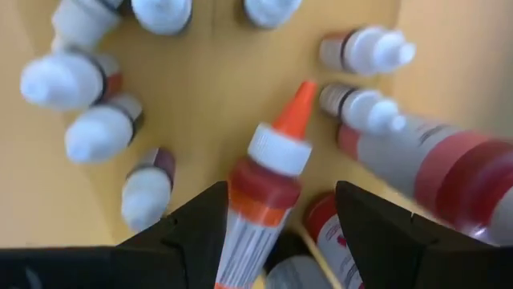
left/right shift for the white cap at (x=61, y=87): left 6.5 cm
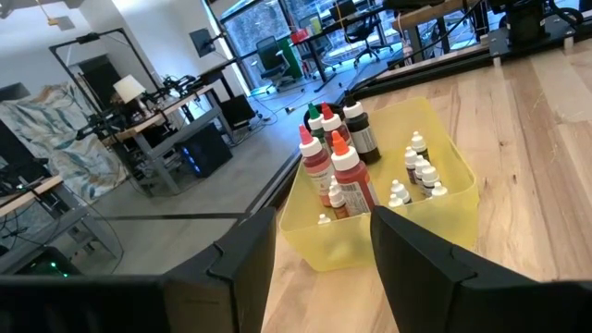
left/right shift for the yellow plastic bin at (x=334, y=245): right 2.5 cm
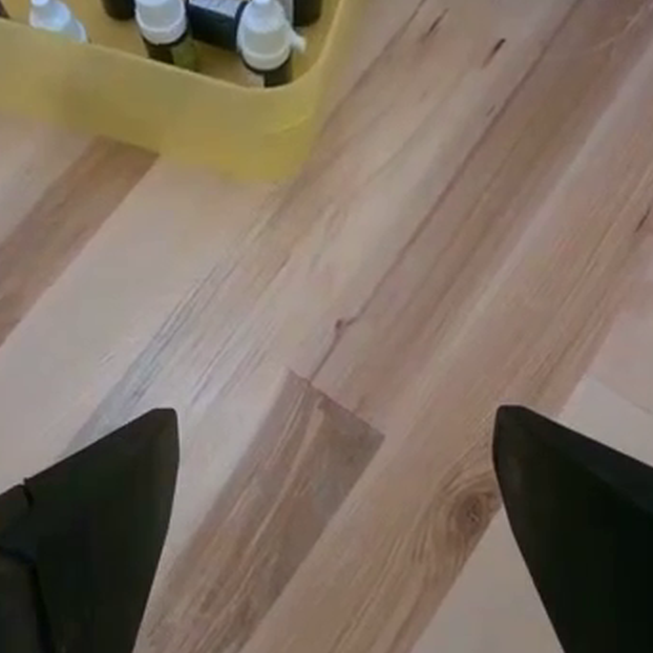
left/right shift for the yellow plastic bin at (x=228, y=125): left 2.9 cm
